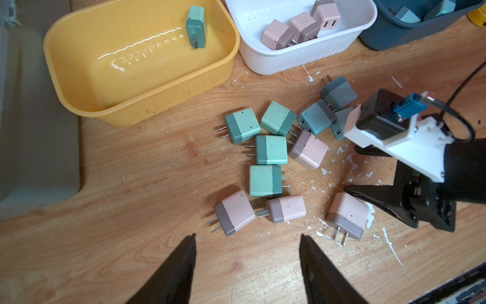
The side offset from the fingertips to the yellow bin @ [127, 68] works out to two hundred three millimetres to the left.
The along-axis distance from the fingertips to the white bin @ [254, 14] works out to three hundred fifty-eight millimetres.
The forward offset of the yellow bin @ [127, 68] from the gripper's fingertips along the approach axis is two hundred fifty-six millimetres.
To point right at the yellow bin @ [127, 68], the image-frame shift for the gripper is up.
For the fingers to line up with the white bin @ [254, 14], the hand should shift seventeen millimetres to the right.
